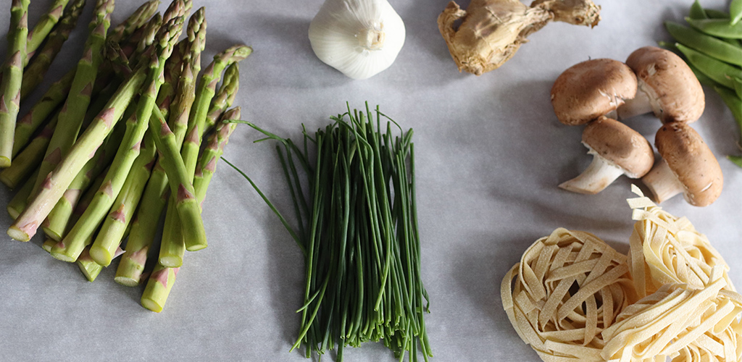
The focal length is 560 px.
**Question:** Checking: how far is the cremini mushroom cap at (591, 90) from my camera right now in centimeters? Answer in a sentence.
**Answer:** Its depth is about 33.0 cm.

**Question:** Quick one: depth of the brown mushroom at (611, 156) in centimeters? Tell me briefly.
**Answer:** Approximately 32.8 cm.

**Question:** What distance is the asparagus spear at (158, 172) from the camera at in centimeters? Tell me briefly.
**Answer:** Maybe 27.0 cm.

